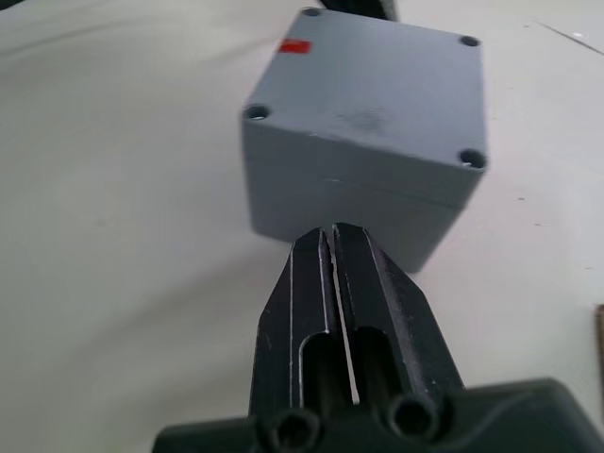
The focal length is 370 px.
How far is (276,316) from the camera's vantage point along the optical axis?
69 millimetres

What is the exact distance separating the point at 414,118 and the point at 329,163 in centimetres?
2.7

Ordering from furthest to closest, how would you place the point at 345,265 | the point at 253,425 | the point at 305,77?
the point at 305,77, the point at 345,265, the point at 253,425

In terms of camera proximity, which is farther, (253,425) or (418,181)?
(418,181)

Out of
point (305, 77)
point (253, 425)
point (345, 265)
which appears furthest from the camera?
point (305, 77)

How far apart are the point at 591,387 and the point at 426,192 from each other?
0.084 m

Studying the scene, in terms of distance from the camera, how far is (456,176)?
0.093 m

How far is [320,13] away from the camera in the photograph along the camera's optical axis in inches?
5.32

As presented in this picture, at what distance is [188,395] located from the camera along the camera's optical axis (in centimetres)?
9.7

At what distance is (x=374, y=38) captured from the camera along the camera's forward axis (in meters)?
0.128

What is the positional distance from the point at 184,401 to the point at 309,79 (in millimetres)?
96

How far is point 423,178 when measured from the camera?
0.315 feet

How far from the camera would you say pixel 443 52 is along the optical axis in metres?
0.124

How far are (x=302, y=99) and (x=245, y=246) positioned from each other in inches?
2.01

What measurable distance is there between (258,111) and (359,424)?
0.078 metres

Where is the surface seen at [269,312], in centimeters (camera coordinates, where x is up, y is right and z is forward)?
(-1.7, -0.6, 7.0)

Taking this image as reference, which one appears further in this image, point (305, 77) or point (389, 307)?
point (305, 77)

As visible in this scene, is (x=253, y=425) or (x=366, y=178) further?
(x=366, y=178)

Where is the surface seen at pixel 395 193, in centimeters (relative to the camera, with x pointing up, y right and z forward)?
(0.8, 2.6, 10.2)

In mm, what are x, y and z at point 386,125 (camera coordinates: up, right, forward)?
(26, 22, 98)

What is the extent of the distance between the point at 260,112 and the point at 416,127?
42 mm

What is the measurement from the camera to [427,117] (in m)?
0.102

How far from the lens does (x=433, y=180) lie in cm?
9.6
